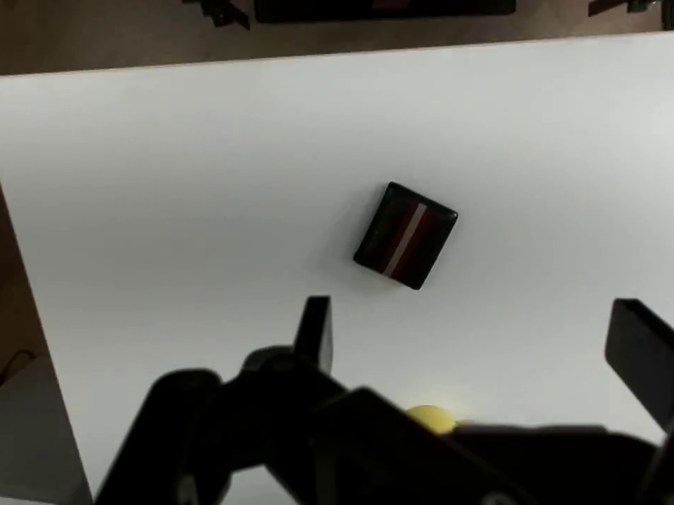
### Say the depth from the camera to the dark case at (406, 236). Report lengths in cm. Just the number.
59.0

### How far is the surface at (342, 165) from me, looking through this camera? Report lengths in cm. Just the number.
59.2

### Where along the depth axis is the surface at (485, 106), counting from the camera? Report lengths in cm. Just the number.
56.8

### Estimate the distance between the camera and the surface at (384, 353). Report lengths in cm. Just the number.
66.2

